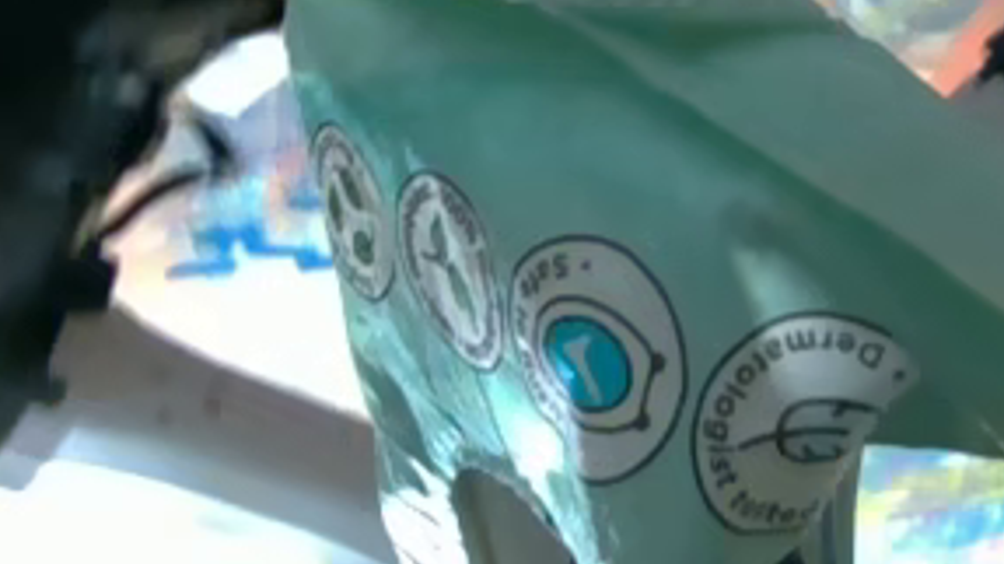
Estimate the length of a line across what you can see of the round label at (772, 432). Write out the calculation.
Actual size ≈ 1.6 cm
Endpoints: (714, 512), (855, 319)
Size in pixels = sqrt((855 - 714)^2 + (512 - 319)^2) = 239 px
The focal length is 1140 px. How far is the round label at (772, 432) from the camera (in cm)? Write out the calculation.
Depth = focal length * actual size / size in pixels = 1140 * 1.6 / 239 = 7.6 cm
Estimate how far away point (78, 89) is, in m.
0.313
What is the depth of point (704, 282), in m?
0.076
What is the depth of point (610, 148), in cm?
7.9
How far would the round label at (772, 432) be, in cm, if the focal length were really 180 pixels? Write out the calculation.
Depth = focal length * actual size / size in pixels = 180 * 1.6 / 239 = 1.2 cm
